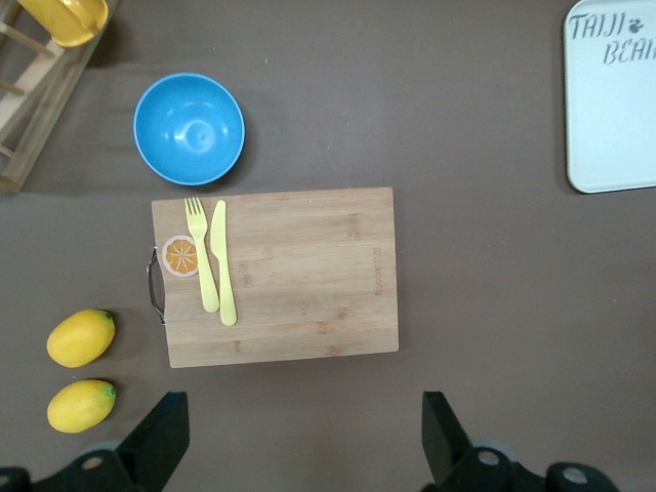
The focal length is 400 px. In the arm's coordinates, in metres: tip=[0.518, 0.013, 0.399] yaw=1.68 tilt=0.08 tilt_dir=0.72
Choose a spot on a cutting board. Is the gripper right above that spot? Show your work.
Cutting board: at (313, 255)
Spot straight below the gripper: (311, 251)
Error right in the picture: about 0.002 m
Error up in the picture: about -0.005 m
Picture right, in the arm's axes = (cos(yaw), sin(yaw)) = (cos(1.68), sin(1.68)) = (-0.109, 0.994)
Picture up, in the arm's axes = (-sin(yaw), cos(yaw)) = (-0.994, -0.109)
Move = error right * picture right + error up * picture up = 0.002 * (-0.109, 0.994) + (-0.005) * (-0.994, -0.109) = (0.005, 0.003) m
Target = tip + move = (0.518, 0.013) + (0.005, 0.003) = (0.523, 0.016) m
Length of the move = sqrt(0.005^2 + 0.003^2) = 0.006 m
Lined up (within 0.02 m)? 0.006 < 0.02, so yes
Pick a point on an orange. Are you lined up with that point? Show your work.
Orange: at (178, 251)
Spot straight below the gripper: (311, 251)
Error right in the picture: about -0.179 m
Error up in the picture: about 0.006 m
Picture right, in the arm's axes = (cos(yaw), sin(yaw)) = (cos(1.68), sin(1.68)) = (-0.109, 0.994)
Picture up, in the arm's axes = (-sin(yaw), cos(yaw)) = (-0.994, -0.109)
Move = error right * picture right + error up * picture up = -0.179 * (-0.109, 0.994) + 0.006 * (-0.994, -0.109) = (0.014, -0.179) m
Target = tip + move = (0.518, 0.013) + (0.014, -0.179) = (0.532, -0.166) m
Length of the move = sqrt(0.014^2 + (-0.179)^2) = 0.180 m
Lined up (within 0.02 m)? 0.180 >= 0.02, so no
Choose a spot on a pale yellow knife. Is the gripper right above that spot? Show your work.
Pale yellow knife: at (217, 235)
Spot straight below the gripper: (311, 251)
Error right in the picture: about -0.126 m
Error up in the picture: about 0.027 m
Picture right, in the arm's axes = (cos(yaw), sin(yaw)) = (cos(1.68), sin(1.68)) = (-0.109, 0.994)
Picture up, in the arm's axes = (-sin(yaw), cos(yaw)) = (-0.994, -0.109)
Move = error right * picture right + error up * picture up = -0.126 * (-0.109, 0.994) + 0.027 * (-0.994, -0.109) = (-0.013, -0.128) m
Target = tip + move = (0.518, 0.013) + (-0.013, -0.128) = (0.505, -0.115) m
Length of the move = sqrt((-0.013)^2 + (-0.128)^2) = 0.129 m
Lined up (within 0.02 m)? 0.129 >= 0.02, so no
